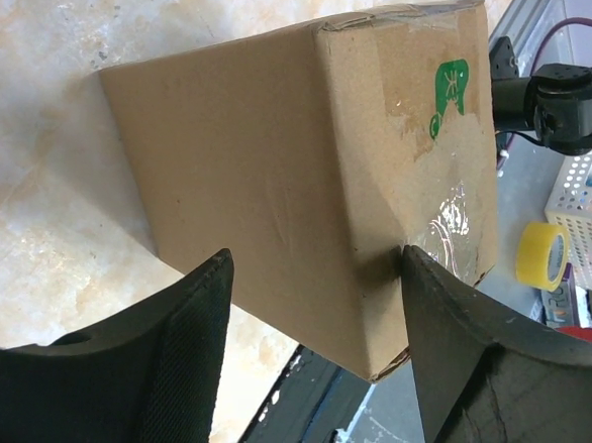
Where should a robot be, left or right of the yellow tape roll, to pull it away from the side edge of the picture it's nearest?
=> Left.
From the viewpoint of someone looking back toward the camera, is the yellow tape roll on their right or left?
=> Left.
